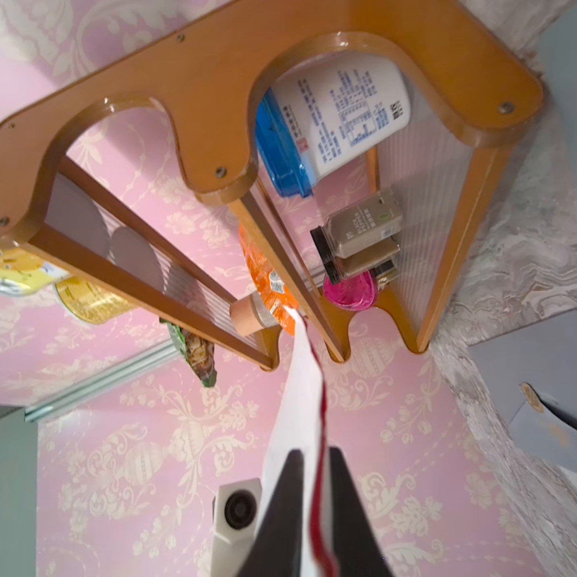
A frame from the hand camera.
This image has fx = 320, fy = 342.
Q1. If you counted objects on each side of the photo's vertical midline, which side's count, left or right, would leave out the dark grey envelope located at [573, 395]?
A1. left

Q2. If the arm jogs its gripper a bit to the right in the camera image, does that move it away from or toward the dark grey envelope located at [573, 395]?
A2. toward

